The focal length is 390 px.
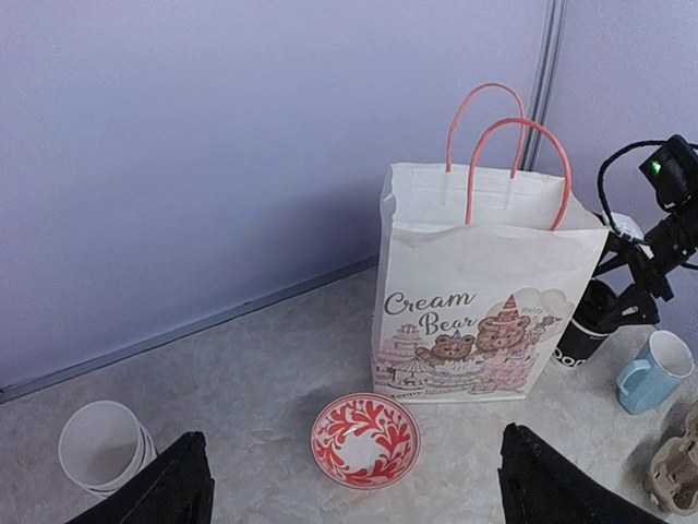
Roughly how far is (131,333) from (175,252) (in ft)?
0.52

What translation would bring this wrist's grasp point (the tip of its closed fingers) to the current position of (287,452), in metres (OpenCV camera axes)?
(-0.075, 0.172, 0.318)

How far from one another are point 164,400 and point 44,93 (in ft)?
1.33

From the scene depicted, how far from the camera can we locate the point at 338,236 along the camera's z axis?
0.64 m

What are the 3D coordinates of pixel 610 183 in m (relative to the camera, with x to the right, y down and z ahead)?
(0.523, -0.158, 0.642)

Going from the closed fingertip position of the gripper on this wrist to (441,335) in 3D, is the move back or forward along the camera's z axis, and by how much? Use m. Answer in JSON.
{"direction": "forward", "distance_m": 0.279}

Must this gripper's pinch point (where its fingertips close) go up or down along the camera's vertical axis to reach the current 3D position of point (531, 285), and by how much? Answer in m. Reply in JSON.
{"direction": "up", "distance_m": 0.030}

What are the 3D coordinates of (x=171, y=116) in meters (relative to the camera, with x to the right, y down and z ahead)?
(-0.208, -0.170, 0.395)

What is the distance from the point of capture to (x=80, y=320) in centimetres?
46.4

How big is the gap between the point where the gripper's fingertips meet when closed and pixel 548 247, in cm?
27.9

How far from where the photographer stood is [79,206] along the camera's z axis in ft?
1.27

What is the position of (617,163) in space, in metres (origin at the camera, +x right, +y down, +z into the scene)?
(0.523, -0.194, 0.610)

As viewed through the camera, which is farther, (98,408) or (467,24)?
(467,24)

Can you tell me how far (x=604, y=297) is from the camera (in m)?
0.44

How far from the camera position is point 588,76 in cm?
59.8

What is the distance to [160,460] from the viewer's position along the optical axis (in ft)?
0.24

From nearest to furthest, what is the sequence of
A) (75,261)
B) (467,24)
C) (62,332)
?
(75,261)
(62,332)
(467,24)

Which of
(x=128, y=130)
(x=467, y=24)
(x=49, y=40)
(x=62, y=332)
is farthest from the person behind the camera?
(x=467, y=24)

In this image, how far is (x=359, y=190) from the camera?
610 mm

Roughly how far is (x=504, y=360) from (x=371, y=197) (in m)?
0.35

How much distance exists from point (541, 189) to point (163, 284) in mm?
514

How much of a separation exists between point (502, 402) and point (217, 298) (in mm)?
447

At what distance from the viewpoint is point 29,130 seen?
304mm

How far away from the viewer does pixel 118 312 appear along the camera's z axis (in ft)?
1.62

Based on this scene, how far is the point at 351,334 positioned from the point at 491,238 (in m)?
0.30

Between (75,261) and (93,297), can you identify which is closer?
(75,261)

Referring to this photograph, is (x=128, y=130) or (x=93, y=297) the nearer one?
(x=128, y=130)
